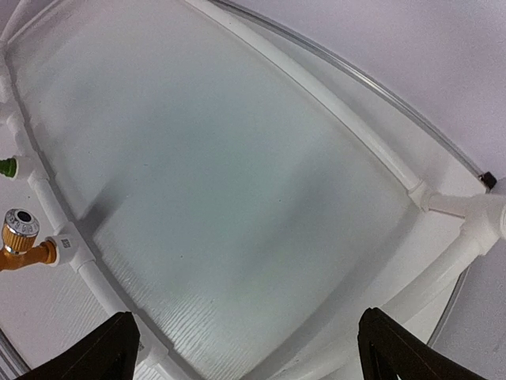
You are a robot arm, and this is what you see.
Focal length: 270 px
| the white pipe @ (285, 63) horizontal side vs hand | right |
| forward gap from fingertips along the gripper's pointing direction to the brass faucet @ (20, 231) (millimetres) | 93 |
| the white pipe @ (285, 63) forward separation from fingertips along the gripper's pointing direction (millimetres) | 386 |
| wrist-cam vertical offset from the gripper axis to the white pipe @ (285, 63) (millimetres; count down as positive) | -90 |
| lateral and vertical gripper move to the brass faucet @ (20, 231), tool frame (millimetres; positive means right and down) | [-213, 31] |
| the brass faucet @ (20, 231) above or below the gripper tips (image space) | above |
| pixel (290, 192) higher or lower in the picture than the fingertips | higher |
